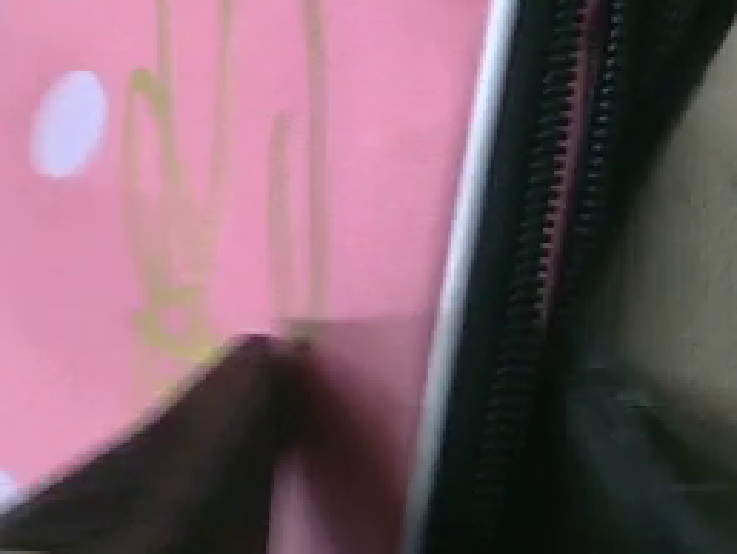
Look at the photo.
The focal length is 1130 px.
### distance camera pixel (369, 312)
I'd estimate 0.131 m.

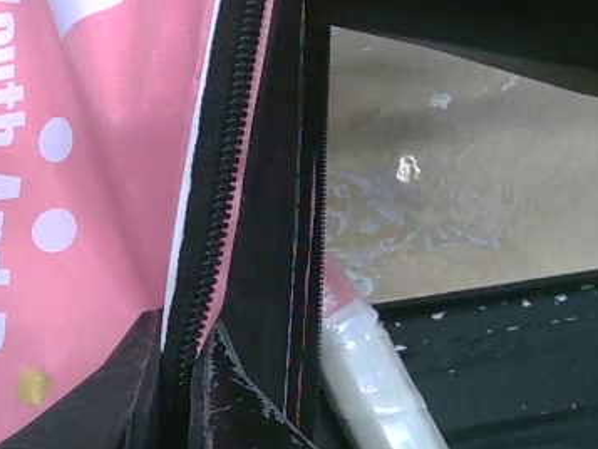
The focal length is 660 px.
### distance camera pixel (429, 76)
I'd estimate 0.257 m.

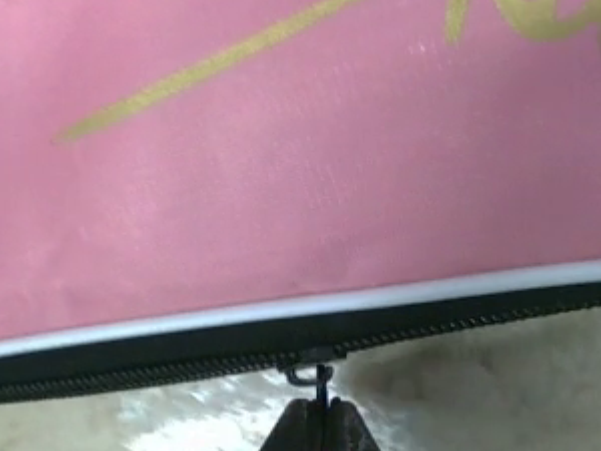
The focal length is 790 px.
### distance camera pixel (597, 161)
I'd estimate 0.122 m.

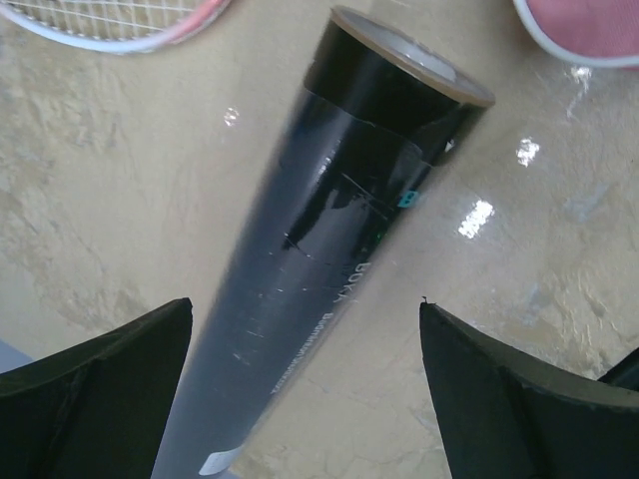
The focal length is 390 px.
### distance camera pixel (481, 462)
I'd estimate 0.090 m.

